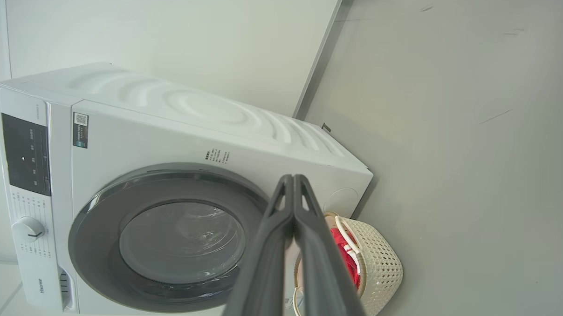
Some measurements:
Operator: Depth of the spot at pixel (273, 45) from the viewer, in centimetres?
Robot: It's 84 centimetres away.
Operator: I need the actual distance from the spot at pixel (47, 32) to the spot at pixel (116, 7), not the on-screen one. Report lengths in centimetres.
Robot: Looks like 23 centimetres.
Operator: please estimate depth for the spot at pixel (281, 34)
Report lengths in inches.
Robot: It's 33 inches away.
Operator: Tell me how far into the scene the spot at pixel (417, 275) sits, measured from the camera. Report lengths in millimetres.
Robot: Approximately 465 millimetres.
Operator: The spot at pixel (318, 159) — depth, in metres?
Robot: About 0.45 metres from the camera.
